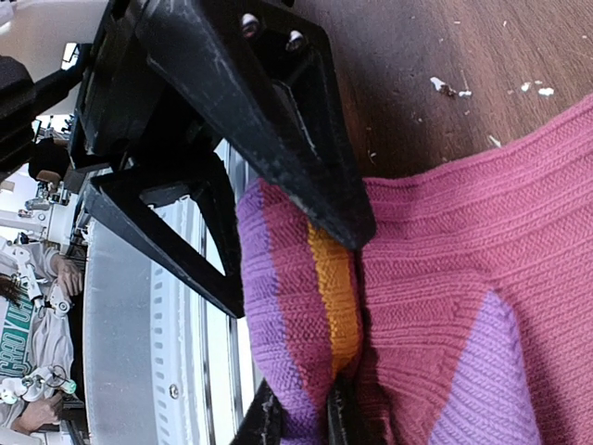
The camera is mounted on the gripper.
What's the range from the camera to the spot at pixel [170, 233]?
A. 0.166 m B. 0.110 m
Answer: B
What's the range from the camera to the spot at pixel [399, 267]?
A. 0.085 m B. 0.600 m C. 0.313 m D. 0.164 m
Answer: A
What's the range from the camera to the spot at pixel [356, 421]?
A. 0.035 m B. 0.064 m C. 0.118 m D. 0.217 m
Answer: B
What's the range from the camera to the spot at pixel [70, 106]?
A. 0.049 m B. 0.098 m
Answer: B
